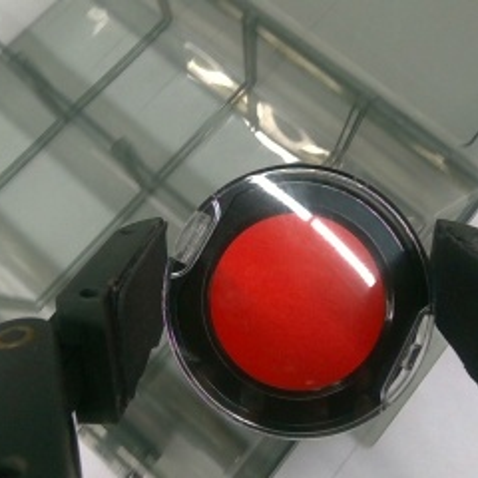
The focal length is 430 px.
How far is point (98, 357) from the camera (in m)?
0.069
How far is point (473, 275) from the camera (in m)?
0.084
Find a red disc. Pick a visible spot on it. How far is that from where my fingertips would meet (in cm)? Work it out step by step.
Where the fingertips would meet: pixel (298, 272), depth ≈ 11.2 cm
Red disc: pixel (295, 287), depth ≈ 9.1 cm
Forward = object depth − fingertip depth = 9.1 − 11.2 = -2.1 cm
Right of the fingertips ≈ -0.2 cm
Down from the fingertips ≈ 0.2 cm
Straight-line distance = √(forward² + right² + down²) = √((-2.1)² + (-0.2)² + 0.2²) = 2.1 cm
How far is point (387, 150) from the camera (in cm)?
17.8
